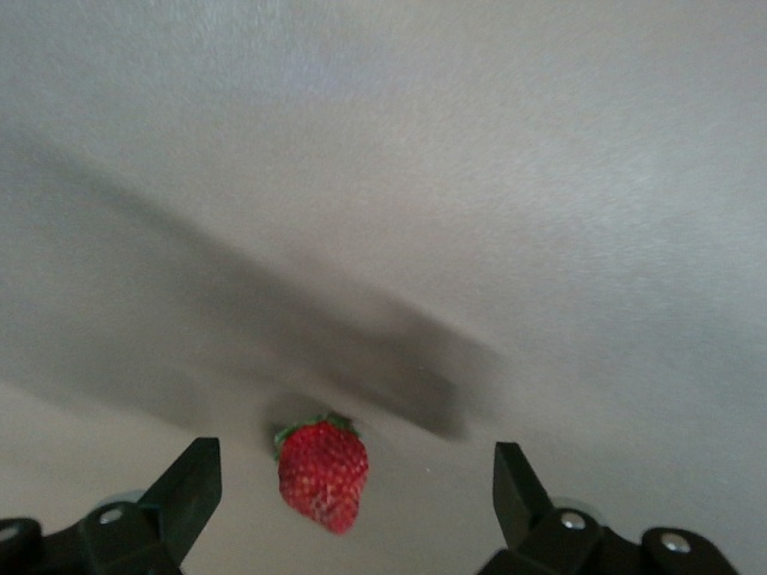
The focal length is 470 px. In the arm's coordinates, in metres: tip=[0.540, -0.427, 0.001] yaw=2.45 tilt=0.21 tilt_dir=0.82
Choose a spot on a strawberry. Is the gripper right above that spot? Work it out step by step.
Strawberry: pixel (320, 452)
Spot straight below the gripper: (358, 468)
Gap right in the image ≈ -0.012 m
Gap up in the image ≈ 0.012 m
Image right, in the arm's axes = (cos(yaw), sin(yaw)) = (cos(2.45), sin(2.45)) = (-0.770, 0.638)
Image up, in the arm's axes = (-sin(yaw), cos(yaw)) = (-0.638, -0.770)
Move = gap right × image right + gap up × image up = -0.012 × (-0.770, 0.638) + 0.012 × (-0.638, -0.770) = (0.002, -0.017) m
Goal = tip + move = (0.540, -0.427) + (0.002, -0.017) = (0.542, -0.444) m
Distance to move = √(0.002² + (-0.017)²) = 0.017 m
Lined up (within 0.02 m)? 0.017 < 0.02, so yes
